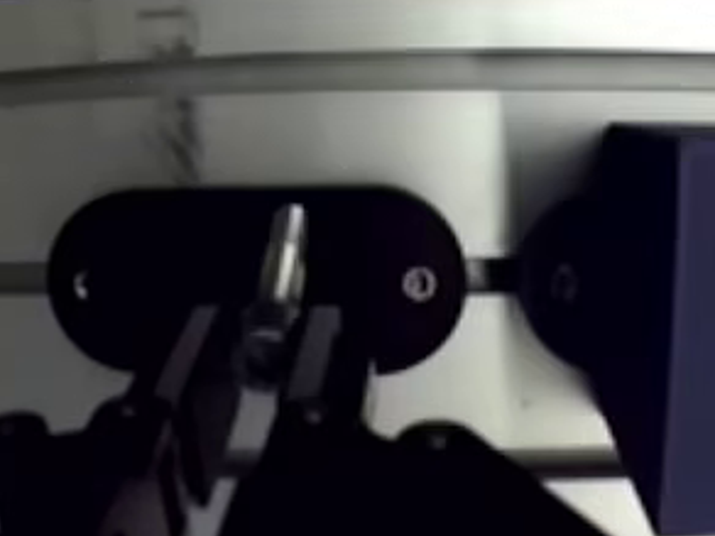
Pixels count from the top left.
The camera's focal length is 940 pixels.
Ranking the surface at 557,480 and the surface at 206,383 by distance from the camera, which comes out farther? Answer in a sentence.
Answer:
My answer is the surface at 557,480.
Please report the distance between the lens and the surface at 691,309. (Unit: centimetres) Answer in a sentence.
Answer:
I'd estimate 15.5 centimetres.
Let me know the depth of the surface at 241,42. (Unit: centimetres) Tell me briefly.
Answer:
About 22.2 centimetres from the camera.
So how far away from us is the surface at 290,219 in this picture? (Unit: centimetres) Answer in a sentence.
Answer:
It's 20.6 centimetres away.
